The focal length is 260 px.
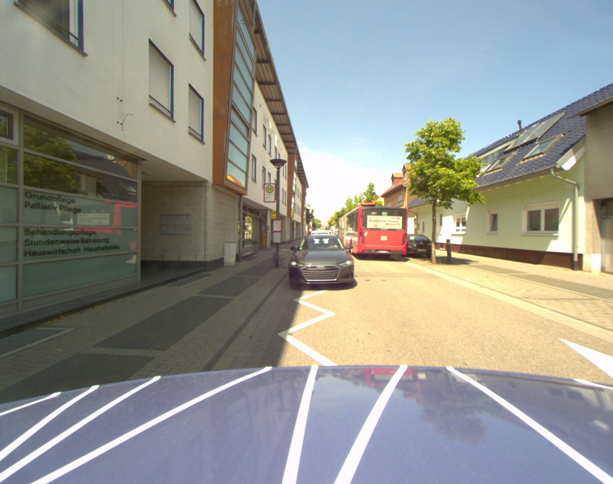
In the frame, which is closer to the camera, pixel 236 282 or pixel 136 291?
pixel 136 291

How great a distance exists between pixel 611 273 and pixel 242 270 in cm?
1359

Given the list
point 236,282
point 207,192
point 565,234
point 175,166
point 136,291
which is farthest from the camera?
point 565,234

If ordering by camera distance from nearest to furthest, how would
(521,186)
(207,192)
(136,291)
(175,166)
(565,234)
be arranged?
(136,291) < (175,166) < (207,192) < (565,234) < (521,186)

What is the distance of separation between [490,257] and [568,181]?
5.93m

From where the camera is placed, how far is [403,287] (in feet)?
25.2

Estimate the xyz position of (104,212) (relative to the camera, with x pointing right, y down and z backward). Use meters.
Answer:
(-4.17, -0.61, -5.55)

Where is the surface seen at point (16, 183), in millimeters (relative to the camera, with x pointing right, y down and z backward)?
(-4283, -859, -4002)

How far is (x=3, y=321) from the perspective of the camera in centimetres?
389

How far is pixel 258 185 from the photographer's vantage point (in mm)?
16067

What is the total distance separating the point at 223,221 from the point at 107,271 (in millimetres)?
5199

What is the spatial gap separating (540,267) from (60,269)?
16.1 m

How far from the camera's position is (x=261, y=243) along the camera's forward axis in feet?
78.4

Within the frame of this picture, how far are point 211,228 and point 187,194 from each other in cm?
139

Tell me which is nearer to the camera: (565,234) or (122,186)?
(122,186)

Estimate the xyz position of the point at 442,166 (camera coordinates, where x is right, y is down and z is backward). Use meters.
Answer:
(6.25, -3.49, -11.78)

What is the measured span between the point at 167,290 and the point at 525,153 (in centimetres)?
1743

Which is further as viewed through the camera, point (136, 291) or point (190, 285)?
point (190, 285)

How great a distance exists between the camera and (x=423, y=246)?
15087mm

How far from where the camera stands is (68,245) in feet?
15.9

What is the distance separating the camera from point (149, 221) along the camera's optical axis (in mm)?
9256

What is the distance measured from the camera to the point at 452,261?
14475 millimetres

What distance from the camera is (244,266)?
1182 centimetres
